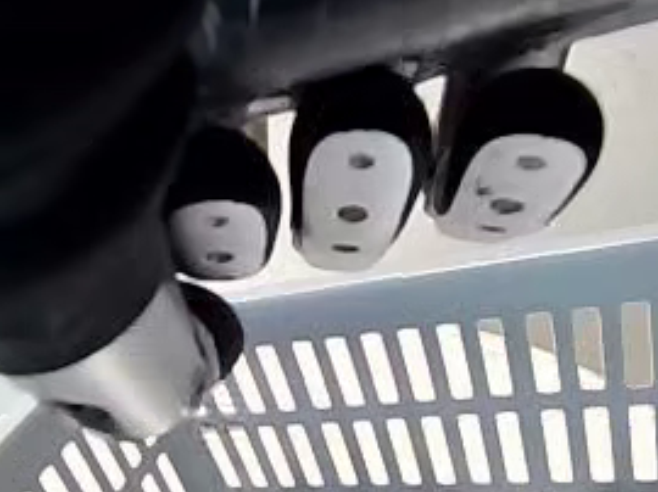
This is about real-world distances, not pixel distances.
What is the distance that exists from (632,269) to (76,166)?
0.687 feet

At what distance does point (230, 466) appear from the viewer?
0.996ft

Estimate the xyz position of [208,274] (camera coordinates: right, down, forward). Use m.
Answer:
(-0.016, 0.004, 0.093)

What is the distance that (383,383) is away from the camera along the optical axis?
275mm

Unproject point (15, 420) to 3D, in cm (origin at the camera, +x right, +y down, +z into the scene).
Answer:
(-10.4, 5.8, 23.0)

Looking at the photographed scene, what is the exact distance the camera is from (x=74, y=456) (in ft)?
0.810

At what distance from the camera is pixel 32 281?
60 mm

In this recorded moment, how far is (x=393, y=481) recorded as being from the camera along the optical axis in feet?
0.952

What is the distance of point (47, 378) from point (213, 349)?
0.097 feet

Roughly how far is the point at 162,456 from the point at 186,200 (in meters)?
0.243

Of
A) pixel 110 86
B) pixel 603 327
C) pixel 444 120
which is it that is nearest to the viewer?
pixel 110 86

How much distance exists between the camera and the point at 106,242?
0.206 feet

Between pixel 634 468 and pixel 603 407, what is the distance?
27 millimetres

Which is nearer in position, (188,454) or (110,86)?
(110,86)

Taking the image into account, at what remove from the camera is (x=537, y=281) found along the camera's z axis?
0.801 feet

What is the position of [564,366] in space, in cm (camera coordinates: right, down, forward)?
(7.8, 4.1, 25.8)

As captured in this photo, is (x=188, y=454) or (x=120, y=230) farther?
(x=188, y=454)

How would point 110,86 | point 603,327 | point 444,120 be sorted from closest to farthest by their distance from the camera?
point 110,86 → point 444,120 → point 603,327

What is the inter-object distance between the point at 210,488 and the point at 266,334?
8.2 cm

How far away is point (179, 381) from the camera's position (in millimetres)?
92

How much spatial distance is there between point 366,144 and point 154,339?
3.2 centimetres

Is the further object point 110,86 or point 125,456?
point 125,456

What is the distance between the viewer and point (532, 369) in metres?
0.259
